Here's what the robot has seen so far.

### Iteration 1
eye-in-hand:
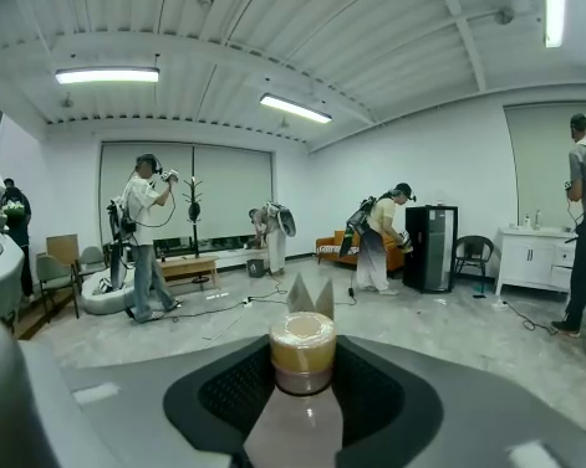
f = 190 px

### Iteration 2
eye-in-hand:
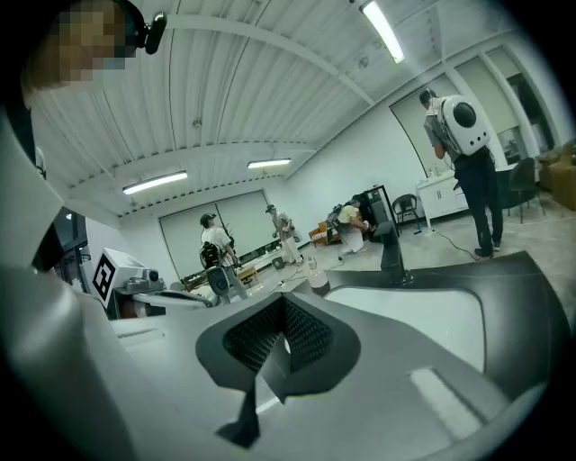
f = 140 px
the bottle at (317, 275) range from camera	0.51 metres.
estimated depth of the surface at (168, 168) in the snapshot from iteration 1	3.13 metres.
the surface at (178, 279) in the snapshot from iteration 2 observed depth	3.02 metres.
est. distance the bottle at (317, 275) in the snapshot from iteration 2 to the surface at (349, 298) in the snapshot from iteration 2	0.16 metres.
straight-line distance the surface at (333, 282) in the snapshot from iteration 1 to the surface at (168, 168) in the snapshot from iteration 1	3.50 metres.
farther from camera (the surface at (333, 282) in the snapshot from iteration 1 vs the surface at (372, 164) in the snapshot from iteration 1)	The surface at (372, 164) in the snapshot from iteration 1.
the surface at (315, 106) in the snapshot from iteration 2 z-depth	1.99 metres.
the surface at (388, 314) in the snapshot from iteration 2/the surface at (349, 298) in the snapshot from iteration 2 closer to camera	The surface at (388, 314) in the snapshot from iteration 2.
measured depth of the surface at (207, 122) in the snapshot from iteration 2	1.52 metres.
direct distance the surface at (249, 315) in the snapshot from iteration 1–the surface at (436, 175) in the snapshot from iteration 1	3.16 metres.
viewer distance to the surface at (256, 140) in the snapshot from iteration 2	2.45 metres.
